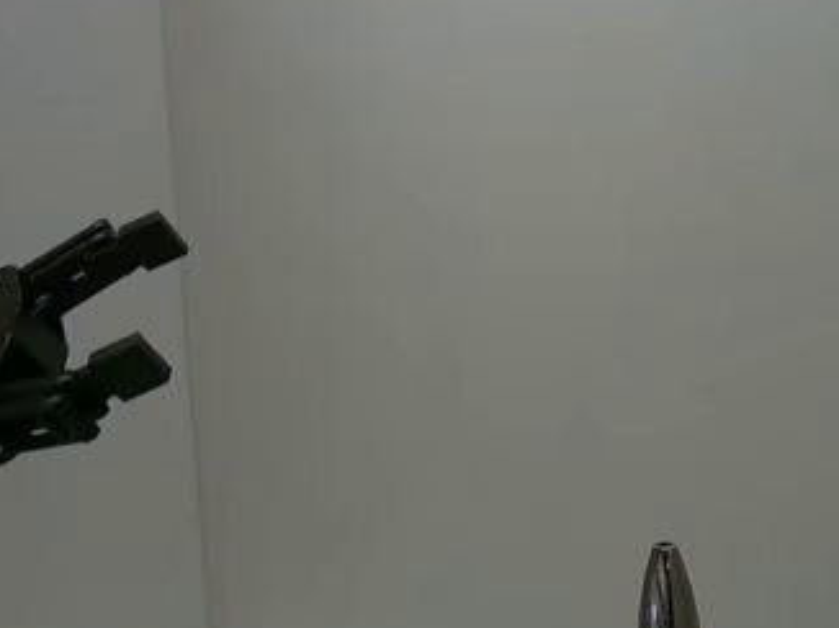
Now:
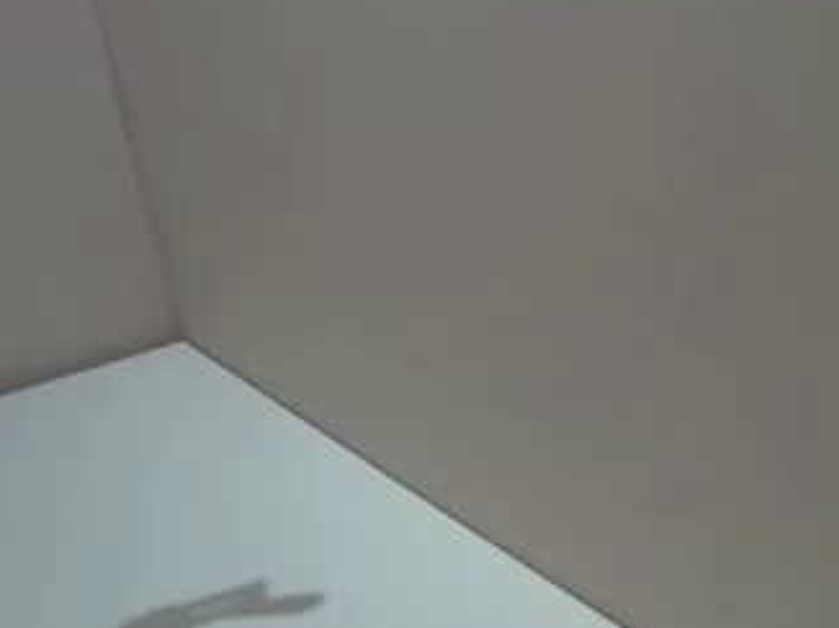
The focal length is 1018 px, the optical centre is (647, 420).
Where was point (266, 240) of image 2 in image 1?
[315, 609]
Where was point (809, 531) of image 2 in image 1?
out of view
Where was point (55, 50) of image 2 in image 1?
[149, 425]
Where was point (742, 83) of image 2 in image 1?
[731, 626]
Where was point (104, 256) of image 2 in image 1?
[157, 591]
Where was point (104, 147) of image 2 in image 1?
[174, 501]
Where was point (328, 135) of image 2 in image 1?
[389, 552]
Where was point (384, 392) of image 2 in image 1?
out of view
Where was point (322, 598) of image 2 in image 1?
out of view
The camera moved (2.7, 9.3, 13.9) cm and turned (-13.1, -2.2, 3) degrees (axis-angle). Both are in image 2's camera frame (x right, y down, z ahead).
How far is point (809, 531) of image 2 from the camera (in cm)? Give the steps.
Same point in image 1: out of view, so can't triangulate
Depth by eye ≈ 38.6 cm
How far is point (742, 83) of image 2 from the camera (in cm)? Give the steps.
Same point in image 1: (731, 626)
Lens distortion: small
Without the rotation = (731, 626) rotated by (13.1, 2.2, -3) degrees = (773, 385)
Disparity in y = 385 - 83 = 302 px
Pixels from centre = 385 - 420 = -35 px
Depth = (focal length * move down - pixels from centre * move ahead) / disparity = (1018 * 9.3 - (-35) * 13.9) / 302 = (9467.4 - (-486.5)) / 302 = 9953.9 / 302 = 33.0 cm
